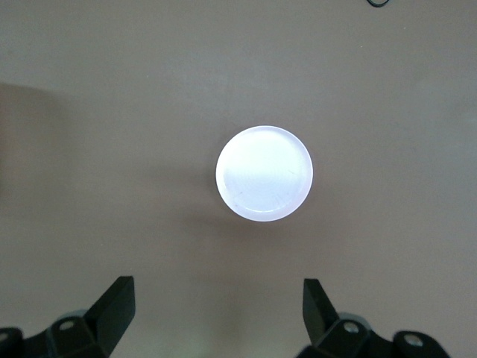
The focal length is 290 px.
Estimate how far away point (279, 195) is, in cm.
57.2
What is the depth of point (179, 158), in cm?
55.9
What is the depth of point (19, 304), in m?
0.61
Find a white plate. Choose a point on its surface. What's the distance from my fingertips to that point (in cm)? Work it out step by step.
Where the fingertips would meet: at (221, 285), depth ≈ 16.4 cm
White plate: at (264, 173), depth ≈ 56.2 cm
Forward = object depth - fingertip depth = 56.2 - 16.4 = 39.8 cm
Right of the fingertips ≈ 5.7 cm
Down from the fingertips ≈ -7.3 cm
Distance = sqrt(forward^2 + right^2 + down^2) = sqrt(39.8^2 + 5.7^2 + (-7.3)^2) = 40.9 cm
